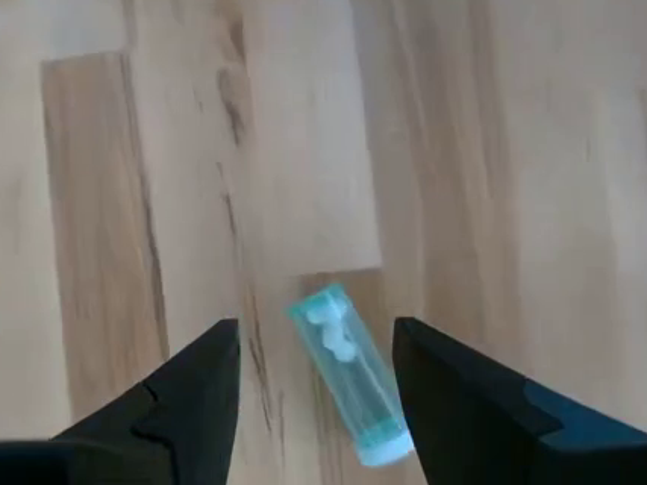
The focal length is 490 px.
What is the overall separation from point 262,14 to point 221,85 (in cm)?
3.4

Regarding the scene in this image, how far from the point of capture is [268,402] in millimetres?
195

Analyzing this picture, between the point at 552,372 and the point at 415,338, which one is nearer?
the point at 415,338

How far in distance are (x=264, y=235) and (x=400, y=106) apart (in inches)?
2.96

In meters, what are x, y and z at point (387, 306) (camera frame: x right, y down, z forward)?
(0.025, 0.026, 0.198)

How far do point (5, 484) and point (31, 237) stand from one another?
0.193m

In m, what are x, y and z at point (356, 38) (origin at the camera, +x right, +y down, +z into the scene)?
(0.013, -0.083, 0.203)

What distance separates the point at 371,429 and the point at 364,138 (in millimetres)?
115

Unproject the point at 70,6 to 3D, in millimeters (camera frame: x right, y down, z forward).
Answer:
(-108, -101, 202)

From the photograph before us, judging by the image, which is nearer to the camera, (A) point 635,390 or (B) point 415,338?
(B) point 415,338

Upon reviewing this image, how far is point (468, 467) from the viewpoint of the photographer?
0.249ft

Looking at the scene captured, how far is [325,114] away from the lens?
0.660 ft

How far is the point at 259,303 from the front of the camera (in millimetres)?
197

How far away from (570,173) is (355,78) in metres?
0.092

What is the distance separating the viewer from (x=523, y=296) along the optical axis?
19.8 centimetres

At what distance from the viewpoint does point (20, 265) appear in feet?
0.645

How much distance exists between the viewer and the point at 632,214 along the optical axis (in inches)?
7.90

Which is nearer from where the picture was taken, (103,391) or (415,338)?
(415,338)

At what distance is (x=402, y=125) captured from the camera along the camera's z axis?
201 mm

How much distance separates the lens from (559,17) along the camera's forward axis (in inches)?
8.04

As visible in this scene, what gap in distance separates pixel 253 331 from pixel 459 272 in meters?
0.085
